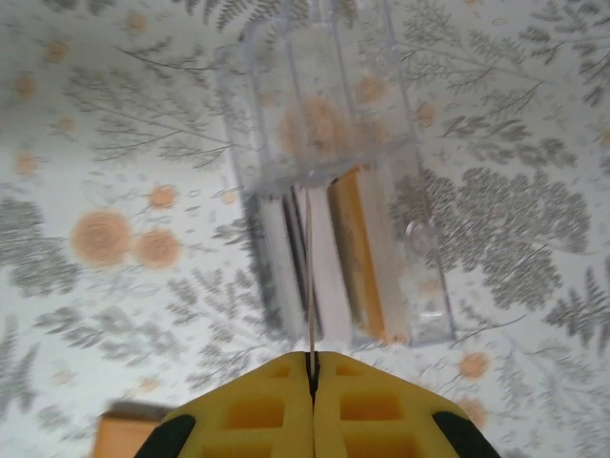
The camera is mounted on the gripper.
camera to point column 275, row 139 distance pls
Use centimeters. 27.8 cm
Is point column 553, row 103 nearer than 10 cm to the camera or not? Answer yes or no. No
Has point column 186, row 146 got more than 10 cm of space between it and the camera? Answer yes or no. Yes
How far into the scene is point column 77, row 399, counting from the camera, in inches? 10.5 in
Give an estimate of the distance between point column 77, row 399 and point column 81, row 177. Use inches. 6.3 in
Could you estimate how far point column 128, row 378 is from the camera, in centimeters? 26.8 cm
